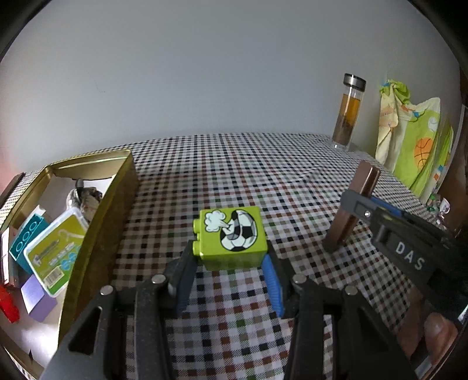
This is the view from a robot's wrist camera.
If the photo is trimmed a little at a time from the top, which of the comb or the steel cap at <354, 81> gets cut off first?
The steel cap.

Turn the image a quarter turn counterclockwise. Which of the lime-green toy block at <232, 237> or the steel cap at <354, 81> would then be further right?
The lime-green toy block.

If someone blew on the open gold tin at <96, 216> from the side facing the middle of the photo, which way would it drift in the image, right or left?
Left.

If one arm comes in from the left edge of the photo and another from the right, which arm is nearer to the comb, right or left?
Right.

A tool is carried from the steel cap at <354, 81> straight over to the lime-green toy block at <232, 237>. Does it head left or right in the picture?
Left.

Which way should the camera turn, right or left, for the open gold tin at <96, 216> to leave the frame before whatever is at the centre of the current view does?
Right.

